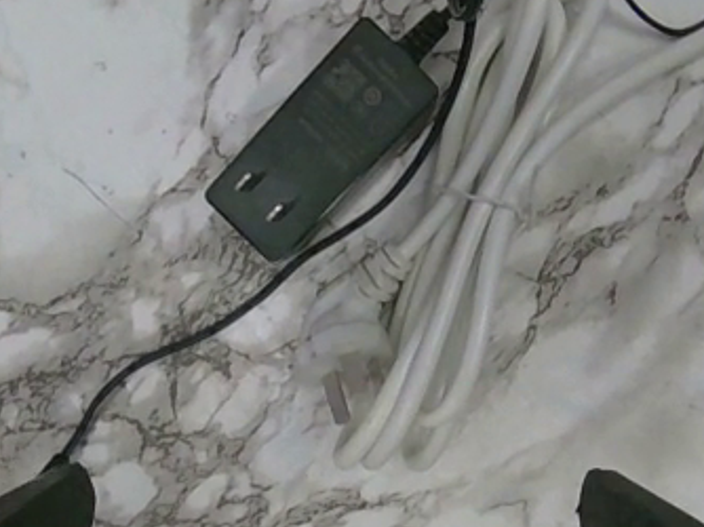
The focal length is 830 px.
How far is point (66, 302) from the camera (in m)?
0.31
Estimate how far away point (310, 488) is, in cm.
32.0
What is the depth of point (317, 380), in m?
0.31
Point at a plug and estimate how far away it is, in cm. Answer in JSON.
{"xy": [361, 104], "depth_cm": 24.7}
